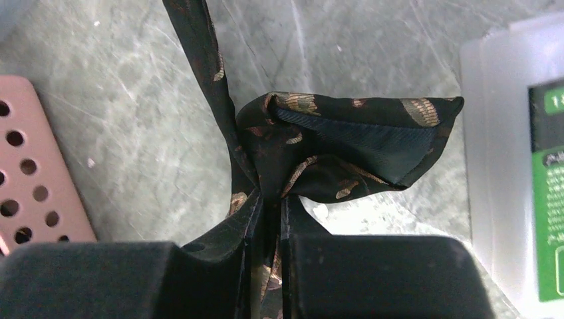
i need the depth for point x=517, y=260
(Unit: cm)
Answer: approx. 10.4 centimetres
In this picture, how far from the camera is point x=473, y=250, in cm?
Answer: approx. 14.7 centimetres
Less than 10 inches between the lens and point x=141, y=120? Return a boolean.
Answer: true
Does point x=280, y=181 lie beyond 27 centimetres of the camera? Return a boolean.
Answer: false
